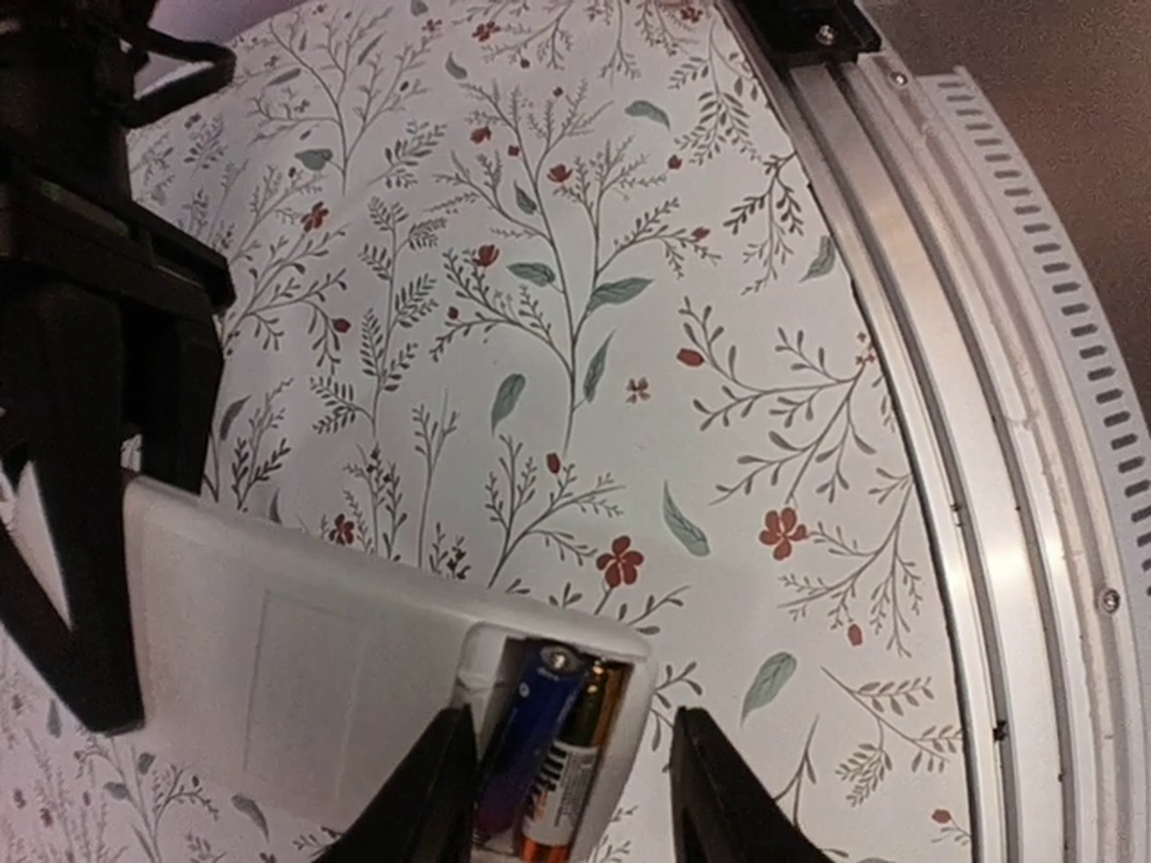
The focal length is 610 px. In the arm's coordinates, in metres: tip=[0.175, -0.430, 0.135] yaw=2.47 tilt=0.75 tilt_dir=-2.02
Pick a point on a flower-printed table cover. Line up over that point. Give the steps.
Flower-printed table cover: pixel (553, 358)
Where the gripper would land: (572, 739)
Gap right in the image ≈ -0.035 m
Gap up in the image ≈ 0.126 m
Image right, in the arm's axes = (cos(yaw), sin(yaw)) = (cos(2.47), sin(2.47)) = (-0.783, 0.622)
Image up, in the arm's axes = (-sin(yaw), cos(yaw)) = (-0.622, -0.783)
Move = gap right * image right + gap up * image up = -0.035 * (-0.783, 0.622) + 0.126 * (-0.622, -0.783) = (-0.051, -0.120) m
New position = tip + move = (0.175, -0.430) + (-0.051, -0.120) = (0.124, -0.550) m
Distance to move = sqrt((-0.051)^2 + (-0.120)^2) = 0.130 m
Lined up before moving (within 0.02 m)? 0.130 >= 0.02, so no
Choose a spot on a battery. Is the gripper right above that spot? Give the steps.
Battery: pixel (562, 790)
Where the gripper would land: (572, 739)
Gap right in the image ≈ -0.003 m
Gap up in the image ≈ -0.010 m
Image right, in the arm's axes = (cos(yaw), sin(yaw)) = (cos(2.47), sin(2.47)) = (-0.783, 0.622)
Image up, in the arm's axes = (-sin(yaw), cos(yaw)) = (-0.622, -0.783)
Move = gap right * image right + gap up * image up = -0.003 * (-0.783, 0.622) + (-0.010) * (-0.622, -0.783) = (0.009, 0.006) m
New position = tip + move = (0.175, -0.430) + (0.009, 0.006) = (0.184, -0.424) m
Distance to move = sqrt(0.009^2 + 0.006^2) = 0.011 m
Lined up (within 0.02 m)? 0.011 < 0.02, so yes
